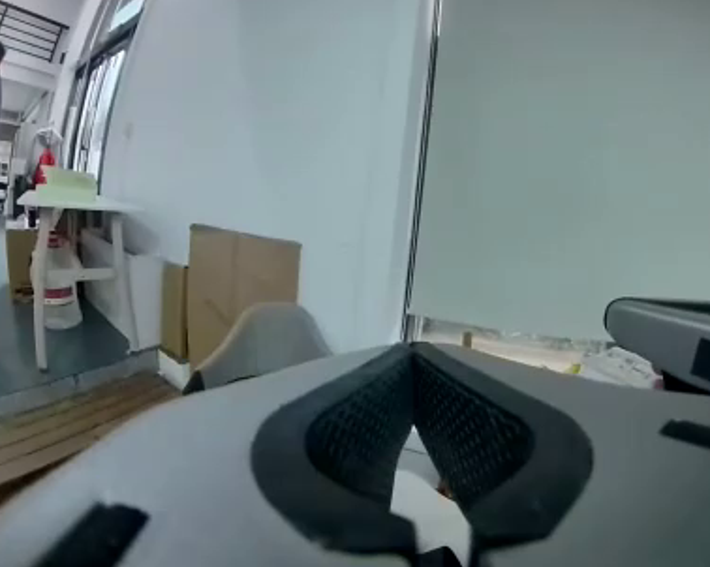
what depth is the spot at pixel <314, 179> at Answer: Around 0.957 m.
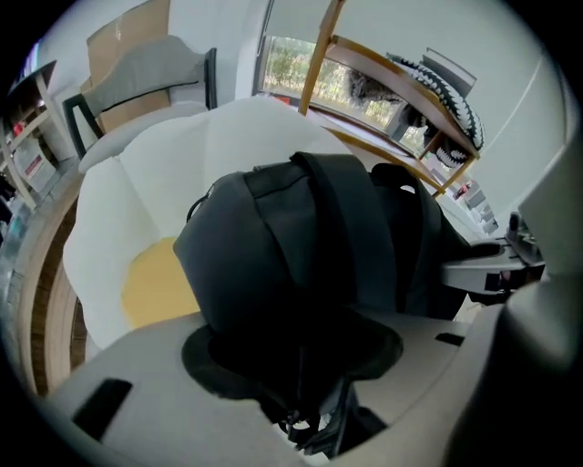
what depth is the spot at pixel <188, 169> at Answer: Around 0.255 m.
